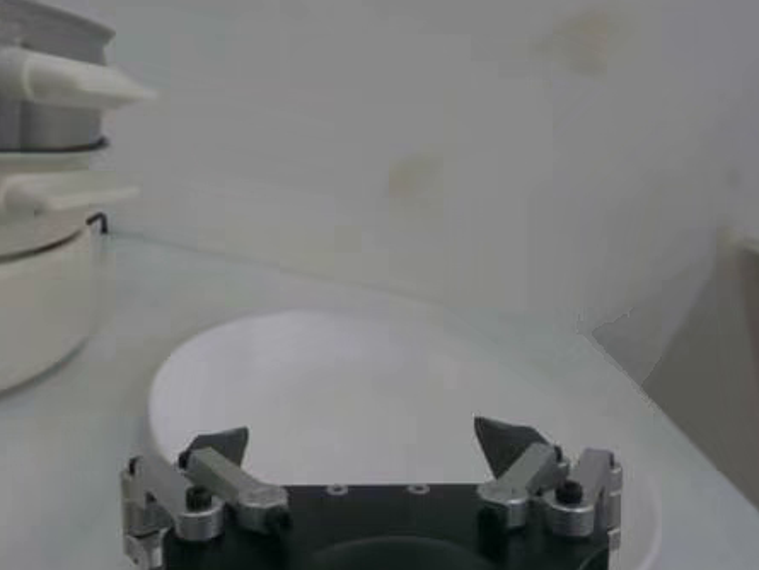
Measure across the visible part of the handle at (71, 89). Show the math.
True span ≈ 2.2 cm
Edge pixels: (69, 106), (77, 62)
Apparent span = √((77 - 69)² + (106 - 62)²) = 45 px
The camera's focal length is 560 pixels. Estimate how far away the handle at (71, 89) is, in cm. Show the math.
Depth = focal length × true span / apparent span = 560 × 2.2 / 45 = 27.4 cm
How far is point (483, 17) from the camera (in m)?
0.604
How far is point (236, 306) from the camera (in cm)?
55.7
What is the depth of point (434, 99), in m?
0.630
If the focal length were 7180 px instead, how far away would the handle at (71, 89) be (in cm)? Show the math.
Depth = focal length × true span / apparent span = 7180 × 2.2 / 45 = 351.0 cm
